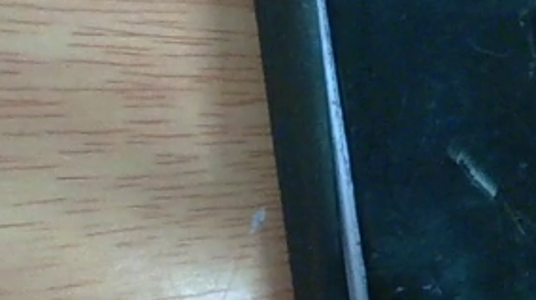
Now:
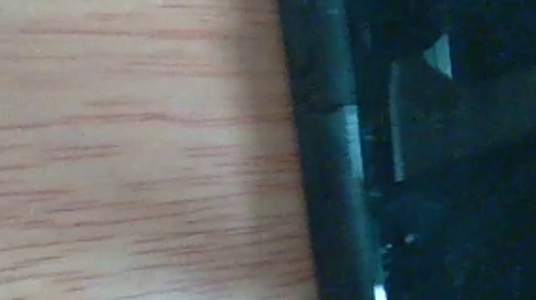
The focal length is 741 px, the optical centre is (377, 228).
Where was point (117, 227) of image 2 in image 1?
[56, 15]
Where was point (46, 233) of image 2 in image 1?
out of view
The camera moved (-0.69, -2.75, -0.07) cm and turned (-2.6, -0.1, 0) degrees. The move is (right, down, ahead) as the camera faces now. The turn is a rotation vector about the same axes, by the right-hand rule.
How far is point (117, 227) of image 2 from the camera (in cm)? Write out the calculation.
Match in image 1: (56, 15)
Lens distortion: small
Corrected for the turn = (56, 15) rotated by (2.6, 0.1, 0) degrees = (53, -22)
Disparity in y = -22 - 227 = -249 px
Pixels from centre = -22 - 228 = -250 px
Depth = (focal length * move down - pixels from centre * move ahead) / disparity = (741 * (-2.75) - (-250) * (-0.07)) / (-249) = (-2037.75 - 17.5) / (-249) = -2055.25 / (-249) = 8.3 cm
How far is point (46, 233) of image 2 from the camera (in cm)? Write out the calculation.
Match in image 1: out of view, so can't triangulate
Estimated depth ≈ 7.8 cm
